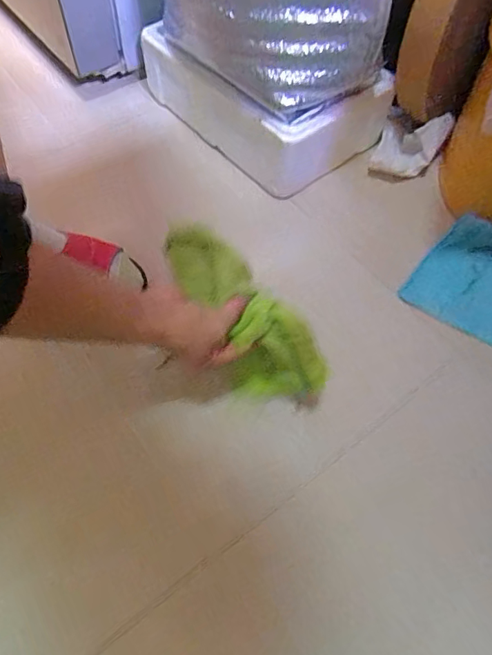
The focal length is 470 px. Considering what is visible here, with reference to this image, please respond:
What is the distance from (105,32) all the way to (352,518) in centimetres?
73.9

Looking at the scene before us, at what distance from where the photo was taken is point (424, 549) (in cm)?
49.7

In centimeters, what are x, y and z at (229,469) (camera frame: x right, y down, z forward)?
(-2.1, 16.7, 56.5)

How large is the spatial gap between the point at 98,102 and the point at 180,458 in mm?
588

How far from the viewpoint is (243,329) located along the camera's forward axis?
443 millimetres

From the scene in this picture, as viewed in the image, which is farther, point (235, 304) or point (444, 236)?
point (444, 236)

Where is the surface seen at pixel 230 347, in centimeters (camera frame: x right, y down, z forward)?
(-1.5, 1.8, 44.2)

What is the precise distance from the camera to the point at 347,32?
52.0 centimetres

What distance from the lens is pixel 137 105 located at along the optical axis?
29.92 inches

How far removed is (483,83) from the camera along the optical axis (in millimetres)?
569

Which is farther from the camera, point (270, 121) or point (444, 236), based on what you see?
point (444, 236)

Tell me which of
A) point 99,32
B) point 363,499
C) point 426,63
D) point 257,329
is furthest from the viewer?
point 99,32

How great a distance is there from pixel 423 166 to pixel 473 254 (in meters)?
0.143

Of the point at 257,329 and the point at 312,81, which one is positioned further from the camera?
the point at 312,81

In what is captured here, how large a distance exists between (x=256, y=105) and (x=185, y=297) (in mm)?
299

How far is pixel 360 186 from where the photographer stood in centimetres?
70.6

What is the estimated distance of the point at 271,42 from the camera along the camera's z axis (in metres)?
0.530

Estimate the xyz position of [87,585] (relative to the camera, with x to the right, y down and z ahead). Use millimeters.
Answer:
(-172, 279, 511)

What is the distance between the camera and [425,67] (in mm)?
619

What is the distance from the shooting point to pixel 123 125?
0.769 meters

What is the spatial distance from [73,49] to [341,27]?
15.66 inches

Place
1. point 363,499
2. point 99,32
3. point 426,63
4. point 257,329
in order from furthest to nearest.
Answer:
point 99,32 → point 426,63 → point 363,499 → point 257,329

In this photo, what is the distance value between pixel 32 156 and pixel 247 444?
1.918 feet
